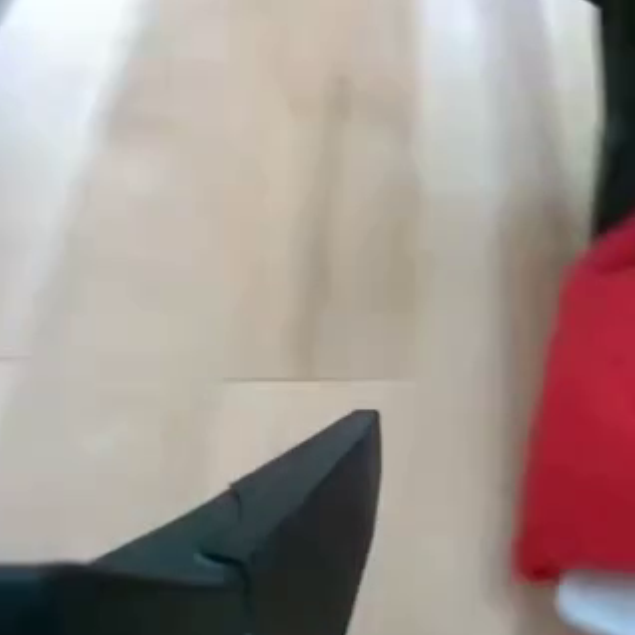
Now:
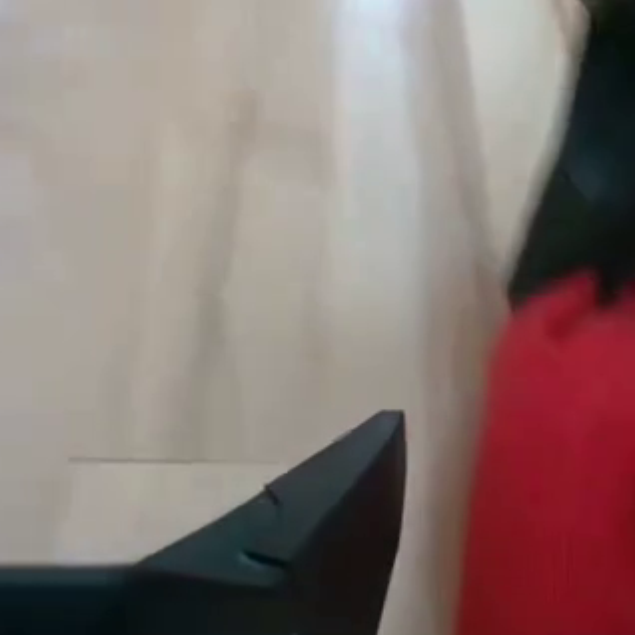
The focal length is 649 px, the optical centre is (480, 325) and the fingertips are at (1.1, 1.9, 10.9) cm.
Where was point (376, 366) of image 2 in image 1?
[462, 290]
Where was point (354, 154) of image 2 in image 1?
[435, 112]
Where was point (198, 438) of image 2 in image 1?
[316, 359]
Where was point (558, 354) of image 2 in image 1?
[617, 289]
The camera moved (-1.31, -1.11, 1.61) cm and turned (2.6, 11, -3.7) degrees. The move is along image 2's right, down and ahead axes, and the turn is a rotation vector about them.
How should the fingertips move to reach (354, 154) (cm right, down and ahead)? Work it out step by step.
In image 1: (435, 112)
Lens distortion: small
With the camera's turn undone = (435, 112) rotated by (-2.6, -11, 3.7) degrees = (322, 132)
Shift in x = 322 - 354 = -32 px
Pixels from centre = 322 - 480 = -158 px
Depth = (focal length · move right - pixels from centre · move ahead) / shift = (649 · (-1.31) - (-158) · 1.61) / (-32) = (-850.19 - (-254.38)) / (-32) = -595.81 / (-32) = 18.6 cm
Right of the camera = (x - centre x) · depth / focal length = (354 - 480) · 18.6 / 649 = -3.6 cm
Down from the camera = (y - centre y) · depth / focal length = (154 - 325) · 18.6 / 649 = -4.9 cm
Offset = (right, down, depth) - fingertips = (-3.6, -4.9, 18.6) - (1.1, 1.9, 10.9) = (-4.7, -6.8, 7.7) cm
Would the fingertips close on that exact spot? no
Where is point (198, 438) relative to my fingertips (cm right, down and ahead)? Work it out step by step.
In image 1: (316, 359)
Lens distortion: small
With the camera's turn undone = (316, 359) rotated by (-2.6, -11, 3.7) degrees = (171, 376)
Shift in y = 376 - 438 = -62 px
Pixels from centre = 376 - 325 = 51 px
Depth = (focal length · move down - pixels from centre · move ahead) / shift = (649 · (-1.11) - 51 · 1.61) / (-62) = (-720.39 - 82.11) / (-62) = -802.5 / (-62) = 12.9 cm
Right of the camera = (x - centre x) · depth / focal length = (198 - 480) · 12.9 / 649 = -5.6 cm
Down from the camera = (y - centre y) · depth / focal length = (438 - 325) · 12.9 / 649 = 2.2 cm
Offset = (right, down, depth) - fingertips = (-5.6, 2.2, 12.9) - (1.1, 1.9, 10.9) = (-6.7, 0.3, 2.0) cm
Would the fingertips close on that exact spot? no
